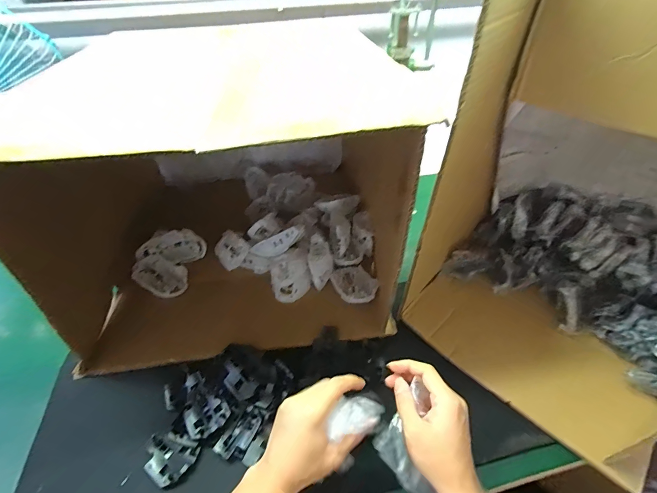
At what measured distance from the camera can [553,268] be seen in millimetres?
572

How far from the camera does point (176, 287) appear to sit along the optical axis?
602mm

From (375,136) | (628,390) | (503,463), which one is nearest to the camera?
(503,463)

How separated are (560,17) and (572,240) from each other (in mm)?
338

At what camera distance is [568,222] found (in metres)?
0.571

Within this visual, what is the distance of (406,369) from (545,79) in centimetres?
38.2

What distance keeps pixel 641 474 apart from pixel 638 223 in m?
0.358

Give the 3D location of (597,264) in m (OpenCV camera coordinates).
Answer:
(0.435, 0.030, 0.542)

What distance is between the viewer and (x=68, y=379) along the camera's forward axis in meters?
0.490

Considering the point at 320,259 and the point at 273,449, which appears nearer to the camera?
the point at 273,449

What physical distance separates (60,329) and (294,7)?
88.3 cm

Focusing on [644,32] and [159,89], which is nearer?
[644,32]

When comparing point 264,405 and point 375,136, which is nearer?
point 264,405

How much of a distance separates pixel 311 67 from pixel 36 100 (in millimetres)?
698

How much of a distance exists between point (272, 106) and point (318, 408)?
866 millimetres

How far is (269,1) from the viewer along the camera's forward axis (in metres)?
0.845

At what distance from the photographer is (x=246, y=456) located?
41.1 centimetres

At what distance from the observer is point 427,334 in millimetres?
530

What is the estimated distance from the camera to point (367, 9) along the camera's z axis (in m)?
0.944

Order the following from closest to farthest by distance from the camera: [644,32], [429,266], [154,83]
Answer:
1. [644,32]
2. [429,266]
3. [154,83]

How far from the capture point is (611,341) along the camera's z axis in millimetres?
508

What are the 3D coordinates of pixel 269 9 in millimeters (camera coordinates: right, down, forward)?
(-148, -595, 845)

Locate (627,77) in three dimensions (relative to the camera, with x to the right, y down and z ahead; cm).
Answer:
(31.2, -17.6, 35.0)
